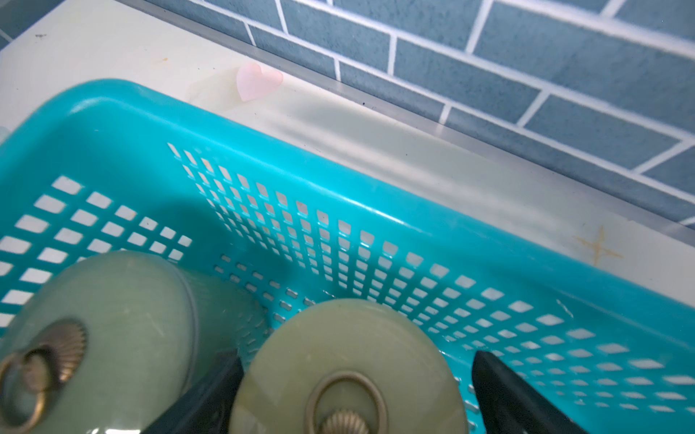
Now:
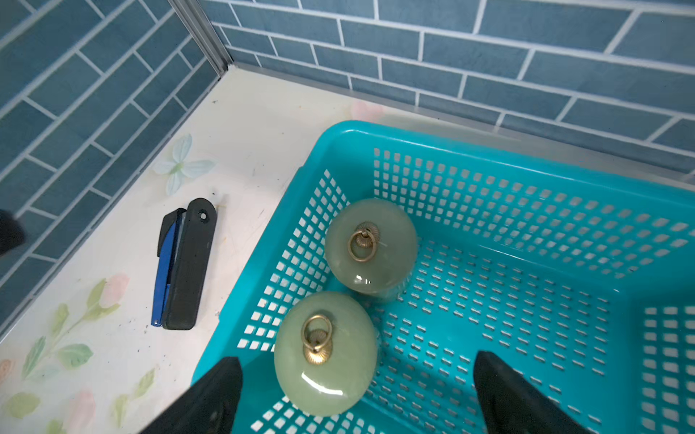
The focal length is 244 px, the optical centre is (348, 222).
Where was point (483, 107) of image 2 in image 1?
[422, 94]
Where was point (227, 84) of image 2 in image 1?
[69, 10]
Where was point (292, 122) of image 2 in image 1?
[148, 82]
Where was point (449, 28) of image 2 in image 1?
out of view
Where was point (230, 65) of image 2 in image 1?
out of view
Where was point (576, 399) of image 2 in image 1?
out of view
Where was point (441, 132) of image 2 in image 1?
[356, 123]
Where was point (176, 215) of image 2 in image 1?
out of view
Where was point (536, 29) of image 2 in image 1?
out of view
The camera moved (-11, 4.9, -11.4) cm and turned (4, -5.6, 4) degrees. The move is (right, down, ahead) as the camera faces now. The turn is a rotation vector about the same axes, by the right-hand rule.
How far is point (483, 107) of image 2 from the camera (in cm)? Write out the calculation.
In image 1: (422, 94)
Lens distortion: small, but non-square pixels can throw off triangulation
Depth: about 36.8 cm
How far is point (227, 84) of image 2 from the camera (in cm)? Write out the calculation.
In image 1: (69, 10)
Lens distortion: small, but non-square pixels can throw off triangulation
Depth: about 49.0 cm
